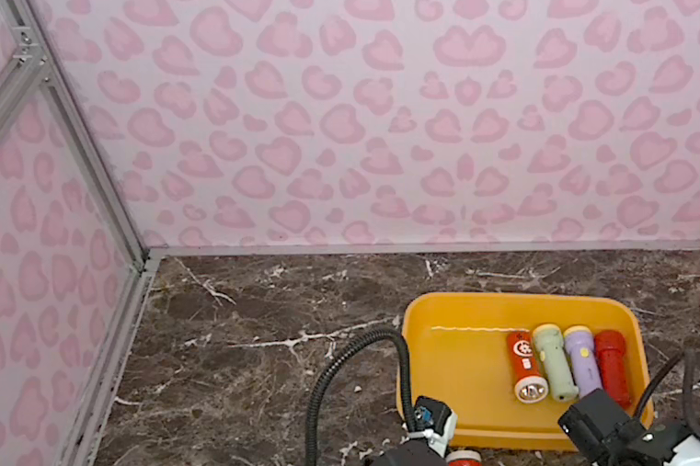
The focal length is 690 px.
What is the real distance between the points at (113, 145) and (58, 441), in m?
0.469
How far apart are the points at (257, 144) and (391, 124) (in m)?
0.220
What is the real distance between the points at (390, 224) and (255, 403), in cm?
40.0
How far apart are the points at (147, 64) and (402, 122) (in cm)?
37.9
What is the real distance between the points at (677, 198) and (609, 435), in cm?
62.1
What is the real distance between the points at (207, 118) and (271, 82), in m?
0.127
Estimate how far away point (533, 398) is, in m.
1.006
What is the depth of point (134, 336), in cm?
112.6
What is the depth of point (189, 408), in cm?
102.9
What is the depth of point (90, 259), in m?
1.140
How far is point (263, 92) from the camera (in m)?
1.033
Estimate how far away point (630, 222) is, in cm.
124.5
